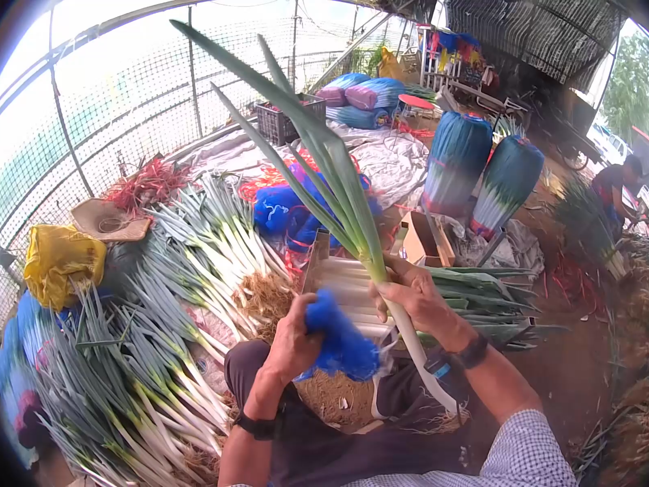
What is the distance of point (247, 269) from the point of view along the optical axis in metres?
0.961

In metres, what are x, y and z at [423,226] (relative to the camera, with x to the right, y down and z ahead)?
(0.447, -0.079, 1.070)

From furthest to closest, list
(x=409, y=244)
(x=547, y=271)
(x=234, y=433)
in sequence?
(x=547, y=271), (x=409, y=244), (x=234, y=433)

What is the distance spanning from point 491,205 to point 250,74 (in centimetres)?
139.9

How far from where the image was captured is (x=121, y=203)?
1169mm

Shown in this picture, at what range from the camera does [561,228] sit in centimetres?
152.1

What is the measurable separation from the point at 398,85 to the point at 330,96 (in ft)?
2.357

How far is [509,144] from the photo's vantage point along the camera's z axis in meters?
1.001

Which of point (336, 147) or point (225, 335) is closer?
point (336, 147)

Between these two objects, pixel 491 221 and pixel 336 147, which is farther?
pixel 491 221

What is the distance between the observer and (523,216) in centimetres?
159.1

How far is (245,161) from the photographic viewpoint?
1.679 metres

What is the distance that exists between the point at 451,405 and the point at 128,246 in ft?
5.088

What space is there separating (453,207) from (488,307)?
2.668 ft

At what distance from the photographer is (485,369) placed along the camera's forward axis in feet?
0.930

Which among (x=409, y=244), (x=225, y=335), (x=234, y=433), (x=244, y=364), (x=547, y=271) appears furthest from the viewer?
(x=547, y=271)

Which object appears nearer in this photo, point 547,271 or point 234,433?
point 234,433

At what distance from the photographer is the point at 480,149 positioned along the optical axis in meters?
1.056

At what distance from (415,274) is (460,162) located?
1095 mm

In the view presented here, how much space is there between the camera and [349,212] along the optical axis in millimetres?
336

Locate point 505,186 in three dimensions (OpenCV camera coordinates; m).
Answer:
(0.963, -0.319, 1.058)

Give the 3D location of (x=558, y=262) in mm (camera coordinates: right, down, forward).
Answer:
(1757, 125, 1252)

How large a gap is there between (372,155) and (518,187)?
1099mm
